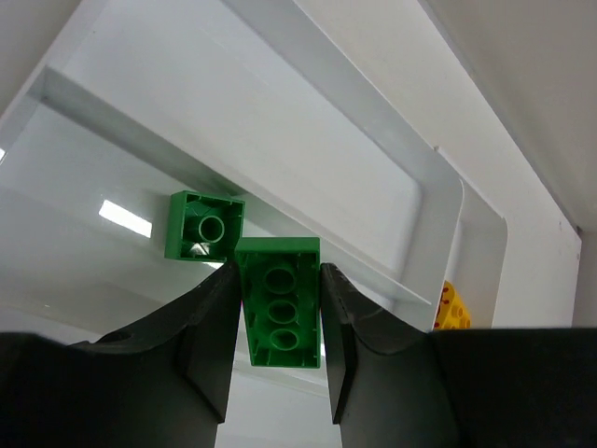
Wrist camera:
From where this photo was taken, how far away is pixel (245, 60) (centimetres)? 20.9 centimetres.
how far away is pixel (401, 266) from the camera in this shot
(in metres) 0.292 metres.
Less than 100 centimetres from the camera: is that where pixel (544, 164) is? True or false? True.
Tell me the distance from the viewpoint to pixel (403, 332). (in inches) 3.0 inches.
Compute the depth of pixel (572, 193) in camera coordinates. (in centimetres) 55.4 centimetres.
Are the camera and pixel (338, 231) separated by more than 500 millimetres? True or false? False.
